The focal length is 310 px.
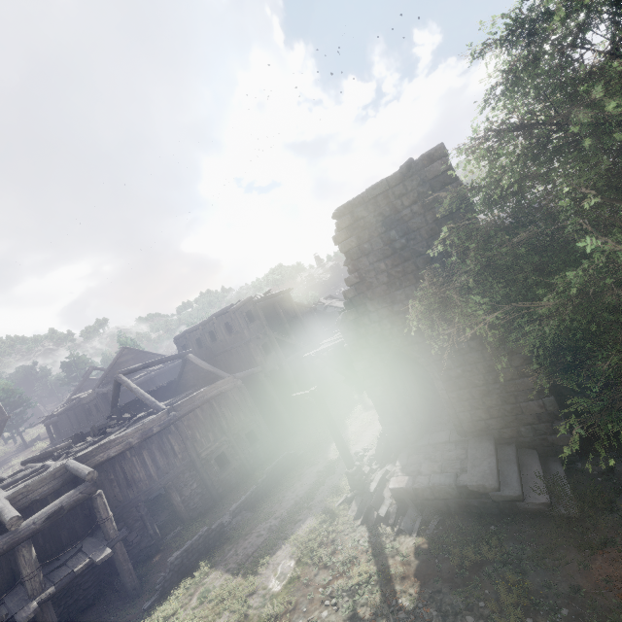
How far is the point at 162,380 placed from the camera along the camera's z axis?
3572 centimetres

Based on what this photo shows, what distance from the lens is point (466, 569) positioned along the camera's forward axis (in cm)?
794

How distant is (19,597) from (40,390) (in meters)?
92.0

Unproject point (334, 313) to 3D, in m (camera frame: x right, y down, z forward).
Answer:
(2.80, 0.29, 36.62)

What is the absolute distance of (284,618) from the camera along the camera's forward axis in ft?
28.0

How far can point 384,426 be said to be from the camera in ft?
42.3

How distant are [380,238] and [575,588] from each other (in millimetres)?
10147

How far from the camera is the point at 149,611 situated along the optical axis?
35.5 ft

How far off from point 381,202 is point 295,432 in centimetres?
1783

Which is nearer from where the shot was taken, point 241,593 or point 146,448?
point 241,593

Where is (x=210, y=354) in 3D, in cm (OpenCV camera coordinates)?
(-849, 365, 2625)

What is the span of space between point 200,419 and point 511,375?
1590 cm

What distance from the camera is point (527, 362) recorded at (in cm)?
998

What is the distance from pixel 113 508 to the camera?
45.9ft

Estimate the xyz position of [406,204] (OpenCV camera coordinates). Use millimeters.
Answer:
(3227, -3588, 10484)

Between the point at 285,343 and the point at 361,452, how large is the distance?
14980mm

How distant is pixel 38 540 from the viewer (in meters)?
12.1

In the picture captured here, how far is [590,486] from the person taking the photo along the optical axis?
8.46 m

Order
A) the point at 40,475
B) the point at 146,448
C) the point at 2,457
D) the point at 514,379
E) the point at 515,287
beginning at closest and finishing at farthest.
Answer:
1. the point at 515,287
2. the point at 514,379
3. the point at 40,475
4. the point at 146,448
5. the point at 2,457

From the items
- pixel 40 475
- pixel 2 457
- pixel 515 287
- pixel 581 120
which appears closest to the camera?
pixel 581 120

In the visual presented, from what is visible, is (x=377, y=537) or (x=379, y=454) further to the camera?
(x=379, y=454)

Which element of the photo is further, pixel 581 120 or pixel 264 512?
pixel 264 512

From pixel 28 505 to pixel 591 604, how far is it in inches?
700
